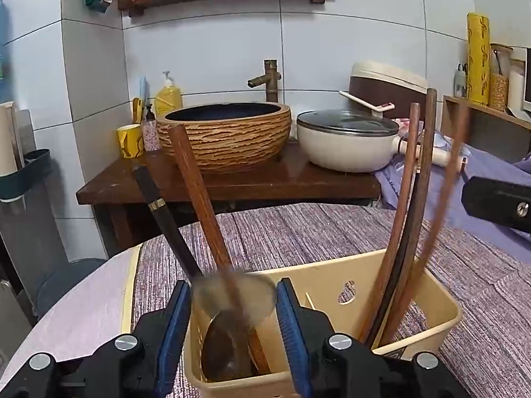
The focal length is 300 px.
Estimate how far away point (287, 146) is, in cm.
92.2
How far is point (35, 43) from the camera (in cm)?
59.1
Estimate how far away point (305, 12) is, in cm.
86.8
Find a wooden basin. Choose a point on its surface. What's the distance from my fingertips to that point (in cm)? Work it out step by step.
Where the fingertips would meet: at (234, 287), depth: about 13.1 cm
Wooden basin: at (230, 137), depth: about 67.1 cm
Ahead = object depth - fingertip depth = 67.1 - 13.1 = 54.0 cm
Right of the fingertips: about -0.8 cm
Down from the fingertips: about -20.4 cm
Total distance = sqrt(ahead^2 + right^2 + down^2) = sqrt(54.0^2 + (-0.8)^2 + (-20.4)^2) = 57.7 cm
